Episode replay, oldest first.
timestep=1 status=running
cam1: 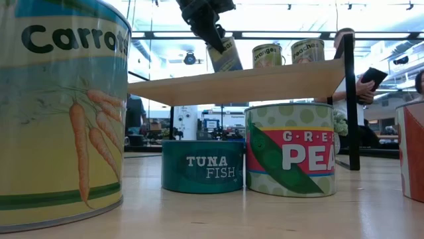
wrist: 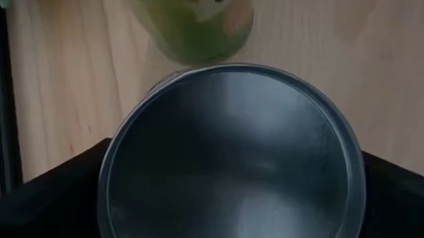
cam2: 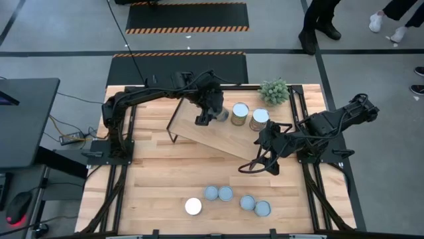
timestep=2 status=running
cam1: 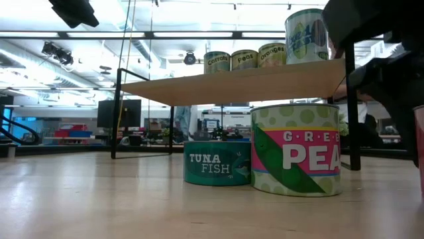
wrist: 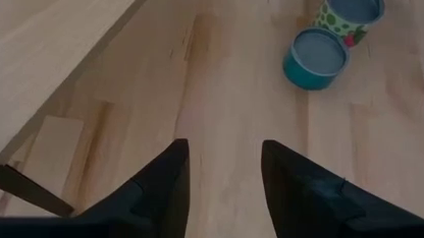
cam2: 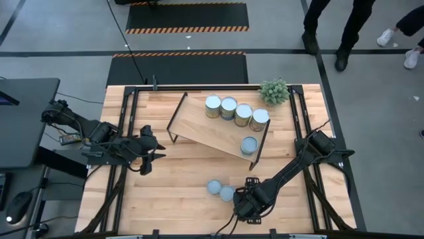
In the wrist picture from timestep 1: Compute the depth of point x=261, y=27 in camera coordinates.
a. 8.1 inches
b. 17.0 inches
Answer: a
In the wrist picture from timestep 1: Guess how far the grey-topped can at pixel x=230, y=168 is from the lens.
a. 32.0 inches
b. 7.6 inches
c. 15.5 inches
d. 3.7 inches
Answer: d
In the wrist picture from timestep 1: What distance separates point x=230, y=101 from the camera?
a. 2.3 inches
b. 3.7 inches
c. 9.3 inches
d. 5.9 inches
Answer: b
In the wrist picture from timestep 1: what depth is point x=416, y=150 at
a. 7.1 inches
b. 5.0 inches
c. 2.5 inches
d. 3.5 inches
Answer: a
